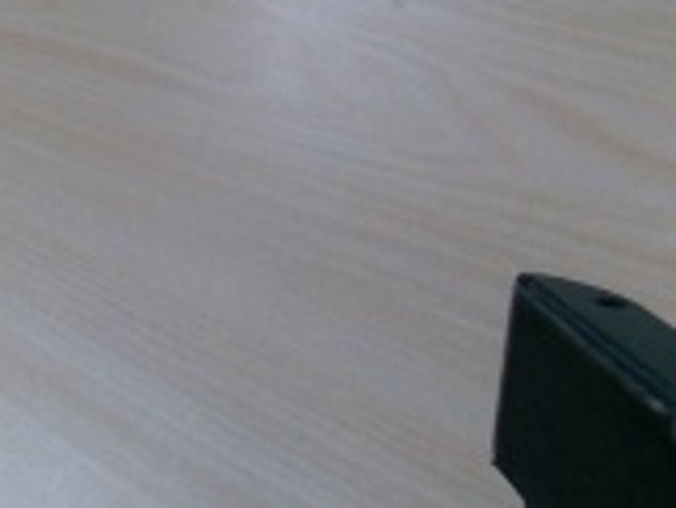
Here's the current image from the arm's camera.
Checking: how far is the spot at (275, 35) from my camera right now? (in cm) Round it. Reply in plain English.
The estimated depth of the spot at (275, 35) from the camera is 25 cm.
is the spot at (585, 480) more distant from the lens than the spot at (673, 107)
(Y/N)
N
Compute the depth of the spot at (489, 316) in camera coordinates. (in cm) Round it. Reply in plain English.
From the viewpoint of this photo, the spot at (489, 316) is 19 cm away.
